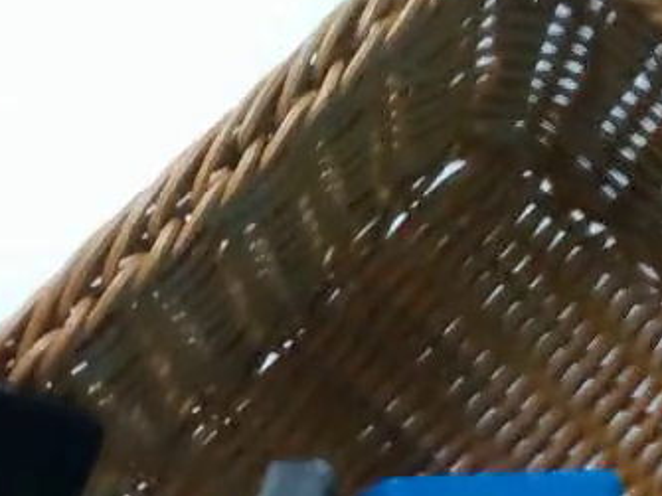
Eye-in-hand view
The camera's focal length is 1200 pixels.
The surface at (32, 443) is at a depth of 220 mm.
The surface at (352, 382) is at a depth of 368 mm.
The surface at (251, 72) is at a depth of 474 mm.
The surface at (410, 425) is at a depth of 366 mm.
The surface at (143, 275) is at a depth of 251 mm.
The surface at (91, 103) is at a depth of 470 mm.
